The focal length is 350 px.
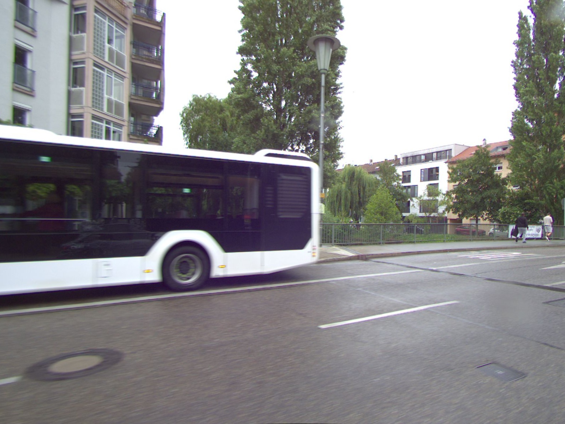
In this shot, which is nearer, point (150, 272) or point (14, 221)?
point (150, 272)

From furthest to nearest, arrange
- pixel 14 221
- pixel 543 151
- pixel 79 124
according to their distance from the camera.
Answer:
pixel 543 151
pixel 79 124
pixel 14 221

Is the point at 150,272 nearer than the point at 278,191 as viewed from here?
Yes

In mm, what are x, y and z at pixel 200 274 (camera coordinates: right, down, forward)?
(-1770, 1295, 7667)

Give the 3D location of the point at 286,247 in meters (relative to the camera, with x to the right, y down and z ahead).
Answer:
(0.10, 0.83, 8.34)

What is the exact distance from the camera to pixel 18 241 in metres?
6.18

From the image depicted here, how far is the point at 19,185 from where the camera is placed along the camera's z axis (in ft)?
20.3

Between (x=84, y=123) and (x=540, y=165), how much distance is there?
129ft

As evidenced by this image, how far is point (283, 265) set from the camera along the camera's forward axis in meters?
8.29

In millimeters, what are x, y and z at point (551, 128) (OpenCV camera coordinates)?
(27127, -8104, 33603)

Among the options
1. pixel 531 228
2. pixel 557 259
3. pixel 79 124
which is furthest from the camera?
pixel 531 228

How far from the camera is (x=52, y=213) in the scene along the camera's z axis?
24.6 feet

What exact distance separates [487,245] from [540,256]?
4.79 metres

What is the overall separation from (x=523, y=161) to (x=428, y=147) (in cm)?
3059

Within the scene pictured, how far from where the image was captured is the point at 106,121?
2116 cm

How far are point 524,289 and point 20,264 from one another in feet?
30.6

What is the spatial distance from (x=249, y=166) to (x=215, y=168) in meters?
0.76

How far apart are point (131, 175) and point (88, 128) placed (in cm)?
1255

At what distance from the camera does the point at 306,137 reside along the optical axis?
1918cm

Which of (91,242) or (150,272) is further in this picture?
(150,272)

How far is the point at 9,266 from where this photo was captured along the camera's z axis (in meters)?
6.06

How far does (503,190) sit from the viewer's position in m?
42.7

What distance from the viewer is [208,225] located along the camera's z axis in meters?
7.60
